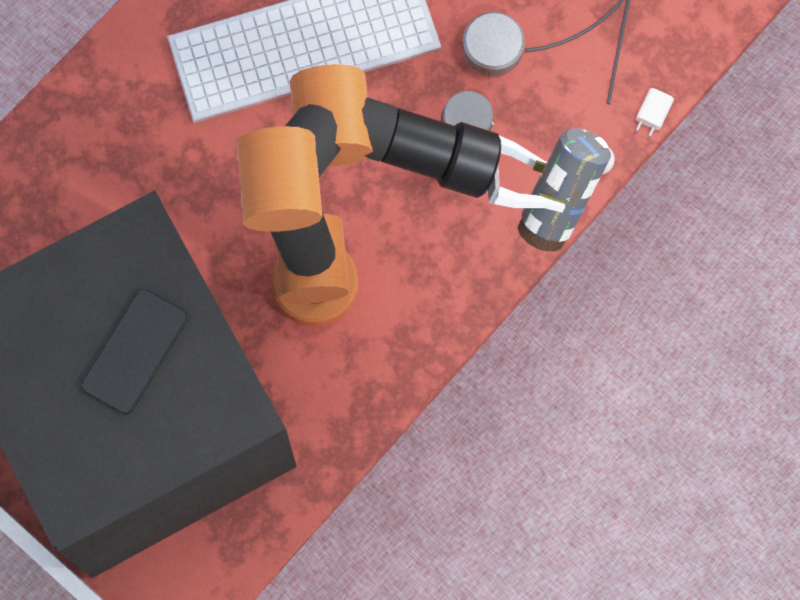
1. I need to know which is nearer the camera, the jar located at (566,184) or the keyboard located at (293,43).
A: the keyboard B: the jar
B
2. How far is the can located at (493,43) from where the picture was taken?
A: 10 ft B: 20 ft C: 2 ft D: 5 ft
A
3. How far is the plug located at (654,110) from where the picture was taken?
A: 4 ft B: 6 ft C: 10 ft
C
